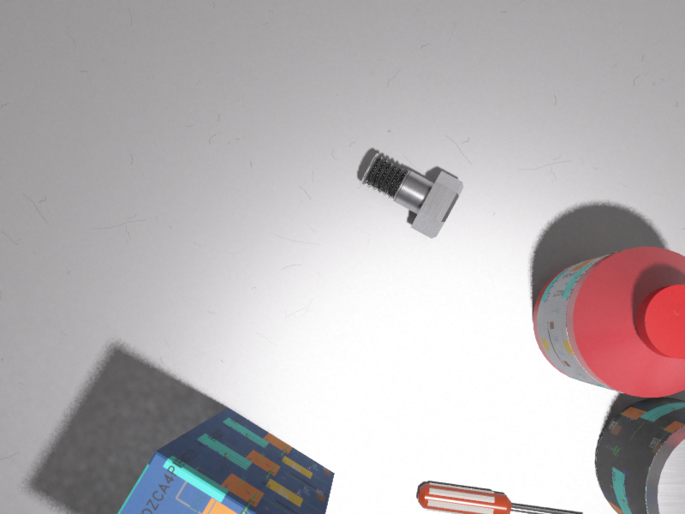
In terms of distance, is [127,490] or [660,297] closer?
[660,297]

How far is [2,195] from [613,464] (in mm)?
369

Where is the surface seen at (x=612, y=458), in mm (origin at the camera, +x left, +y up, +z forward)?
(-140, -105, 524)

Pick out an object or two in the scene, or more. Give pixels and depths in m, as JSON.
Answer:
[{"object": "bottle", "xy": [617, 321], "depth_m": 0.435}]

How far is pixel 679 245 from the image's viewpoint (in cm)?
57.0

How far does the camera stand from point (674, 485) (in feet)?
1.49

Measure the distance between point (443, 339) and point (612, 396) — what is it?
0.326 ft

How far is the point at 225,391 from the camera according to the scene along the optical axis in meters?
0.57

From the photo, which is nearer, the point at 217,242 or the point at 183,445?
the point at 183,445

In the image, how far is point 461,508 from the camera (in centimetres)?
55.0

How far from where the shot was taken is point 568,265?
0.57 metres

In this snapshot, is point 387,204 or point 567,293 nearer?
point 567,293

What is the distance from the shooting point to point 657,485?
454mm

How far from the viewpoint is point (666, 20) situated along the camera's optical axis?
579 mm

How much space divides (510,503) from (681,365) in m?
0.16

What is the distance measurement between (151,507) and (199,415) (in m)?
0.20

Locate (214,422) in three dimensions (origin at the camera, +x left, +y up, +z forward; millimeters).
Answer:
(63, -82, 500)

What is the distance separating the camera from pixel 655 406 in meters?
0.53
